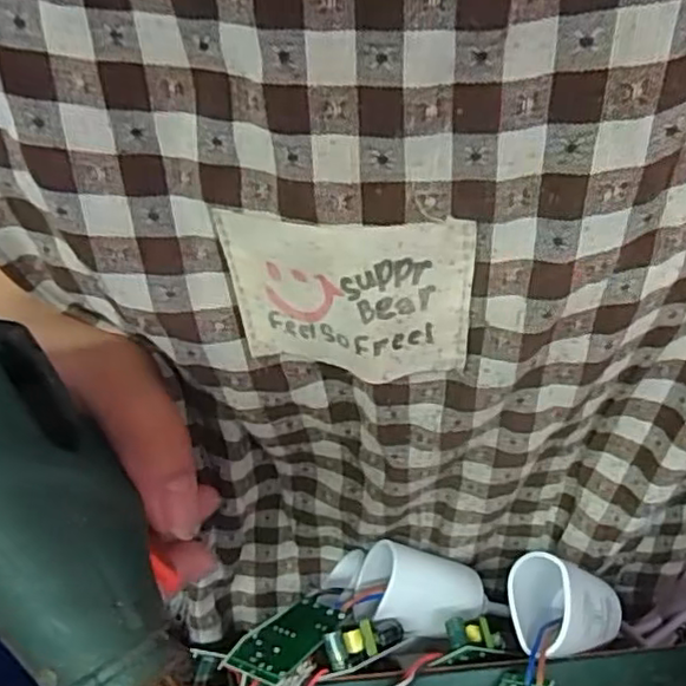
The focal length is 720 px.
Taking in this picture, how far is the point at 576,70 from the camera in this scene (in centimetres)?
14.0

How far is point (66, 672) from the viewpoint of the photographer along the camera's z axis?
0.136m

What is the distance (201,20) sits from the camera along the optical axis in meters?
0.155

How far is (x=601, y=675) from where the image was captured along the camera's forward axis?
20.1 cm

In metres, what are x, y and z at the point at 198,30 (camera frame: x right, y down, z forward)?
(-0.026, -0.057, 0.157)

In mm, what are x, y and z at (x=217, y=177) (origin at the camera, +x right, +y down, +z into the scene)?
(-26, -33, 170)

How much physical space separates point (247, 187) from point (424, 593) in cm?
14.4

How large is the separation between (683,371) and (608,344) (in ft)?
0.134

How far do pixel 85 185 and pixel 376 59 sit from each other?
7.0 centimetres

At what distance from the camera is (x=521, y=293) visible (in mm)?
163

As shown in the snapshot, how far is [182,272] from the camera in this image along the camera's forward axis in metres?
0.183

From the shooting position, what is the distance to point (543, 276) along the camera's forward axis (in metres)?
0.160

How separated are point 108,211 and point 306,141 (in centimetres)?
5.0

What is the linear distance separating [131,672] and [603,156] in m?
0.137

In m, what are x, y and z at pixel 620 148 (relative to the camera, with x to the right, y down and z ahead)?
(0.053, -0.035, 0.143)

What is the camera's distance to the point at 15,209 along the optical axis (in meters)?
0.191

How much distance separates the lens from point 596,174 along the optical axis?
0.146 meters

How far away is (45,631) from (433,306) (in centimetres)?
10.7
